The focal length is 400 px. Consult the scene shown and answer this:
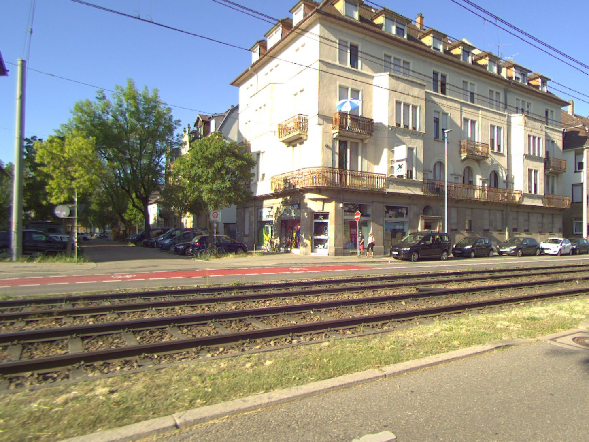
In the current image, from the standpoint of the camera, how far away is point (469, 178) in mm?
35260

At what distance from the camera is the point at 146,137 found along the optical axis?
4242cm

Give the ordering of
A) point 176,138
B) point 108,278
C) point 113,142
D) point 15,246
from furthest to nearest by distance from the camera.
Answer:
1. point 176,138
2. point 113,142
3. point 15,246
4. point 108,278

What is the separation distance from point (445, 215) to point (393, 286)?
24.2 meters

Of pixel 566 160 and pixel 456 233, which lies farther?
pixel 566 160

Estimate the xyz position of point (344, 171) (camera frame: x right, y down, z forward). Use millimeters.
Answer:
(3399, -3211, 26824)

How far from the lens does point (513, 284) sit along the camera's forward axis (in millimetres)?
11412

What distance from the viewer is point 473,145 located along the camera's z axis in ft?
115

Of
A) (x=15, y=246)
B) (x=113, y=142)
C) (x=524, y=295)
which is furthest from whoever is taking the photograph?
(x=113, y=142)

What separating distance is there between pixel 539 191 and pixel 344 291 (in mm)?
37465

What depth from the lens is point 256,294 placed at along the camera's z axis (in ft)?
29.5

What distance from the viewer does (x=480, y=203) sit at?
3525 cm

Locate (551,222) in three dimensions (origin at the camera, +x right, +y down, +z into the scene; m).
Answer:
(27.69, 0.16, 41.50)

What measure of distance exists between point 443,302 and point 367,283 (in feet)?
11.2

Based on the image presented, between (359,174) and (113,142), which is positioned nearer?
(359,174)

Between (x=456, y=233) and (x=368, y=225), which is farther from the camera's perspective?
(x=456, y=233)

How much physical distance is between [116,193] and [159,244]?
1055 inches

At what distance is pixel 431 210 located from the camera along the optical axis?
32.3m

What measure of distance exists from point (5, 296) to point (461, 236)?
107 ft

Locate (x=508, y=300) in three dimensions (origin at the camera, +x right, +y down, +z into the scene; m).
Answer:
(4.80, 1.70, 8.69)

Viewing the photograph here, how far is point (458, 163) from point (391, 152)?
869 cm

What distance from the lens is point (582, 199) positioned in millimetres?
45196

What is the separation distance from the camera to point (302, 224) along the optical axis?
91.4 feet
